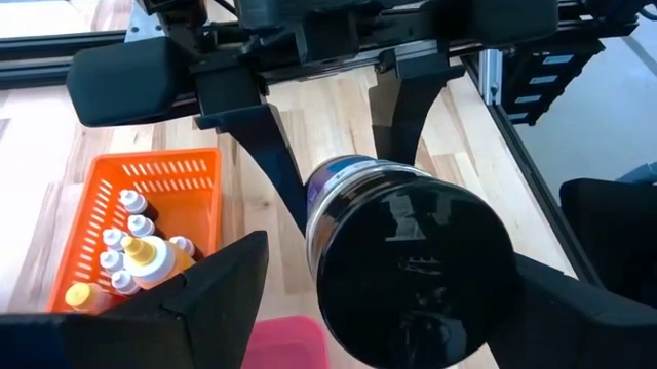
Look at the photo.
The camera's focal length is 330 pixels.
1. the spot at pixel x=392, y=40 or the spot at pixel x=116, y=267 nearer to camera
The spot at pixel x=392, y=40
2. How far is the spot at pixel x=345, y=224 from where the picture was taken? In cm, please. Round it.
Approx. 7 cm
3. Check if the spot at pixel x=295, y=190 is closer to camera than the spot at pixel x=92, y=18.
Yes
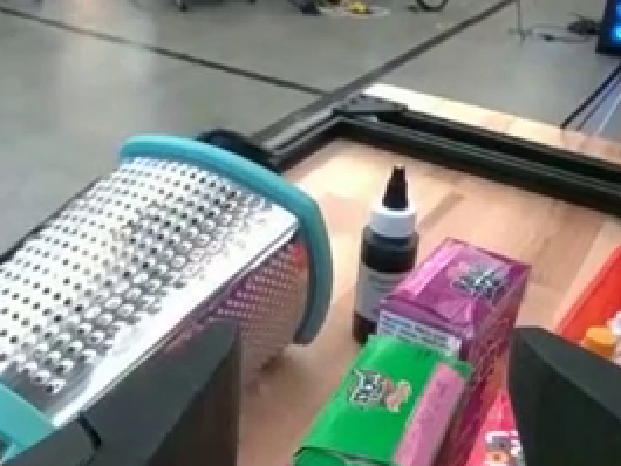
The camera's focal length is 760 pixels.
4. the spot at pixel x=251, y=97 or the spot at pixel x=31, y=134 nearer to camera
The spot at pixel x=31, y=134
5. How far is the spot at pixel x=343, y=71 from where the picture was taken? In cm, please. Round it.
Approx. 360 cm
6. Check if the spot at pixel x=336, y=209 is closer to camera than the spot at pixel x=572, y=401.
No
